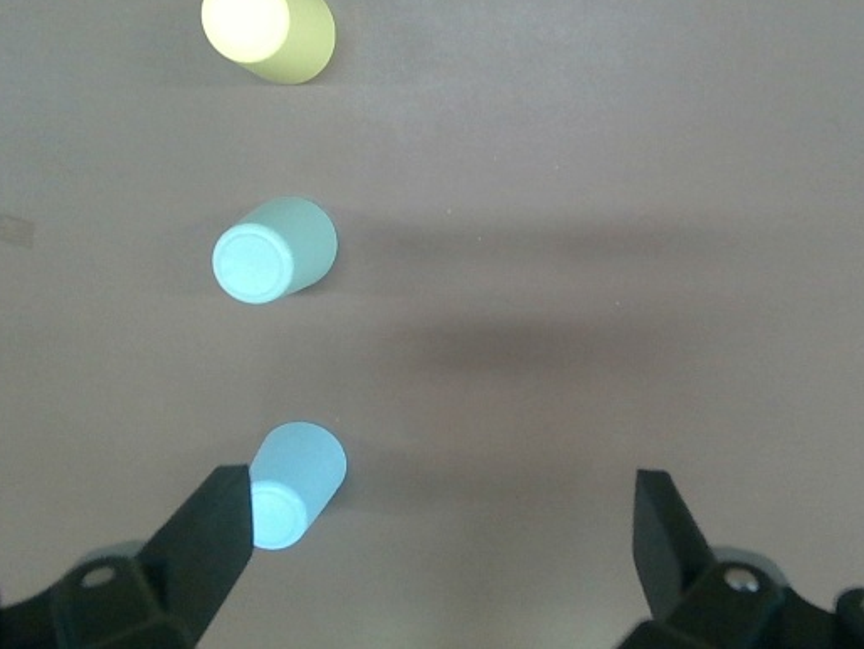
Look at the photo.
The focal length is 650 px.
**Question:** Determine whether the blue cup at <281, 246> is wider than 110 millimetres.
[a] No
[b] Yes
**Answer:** [a] No

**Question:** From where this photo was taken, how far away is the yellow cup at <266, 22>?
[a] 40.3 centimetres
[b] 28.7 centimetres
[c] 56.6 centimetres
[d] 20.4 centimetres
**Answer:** [a] 40.3 centimetres

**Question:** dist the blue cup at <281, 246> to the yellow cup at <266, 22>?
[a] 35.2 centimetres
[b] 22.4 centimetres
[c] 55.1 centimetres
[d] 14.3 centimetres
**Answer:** [d] 14.3 centimetres

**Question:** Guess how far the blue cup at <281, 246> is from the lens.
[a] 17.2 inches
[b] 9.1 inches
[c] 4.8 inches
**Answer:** [a] 17.2 inches

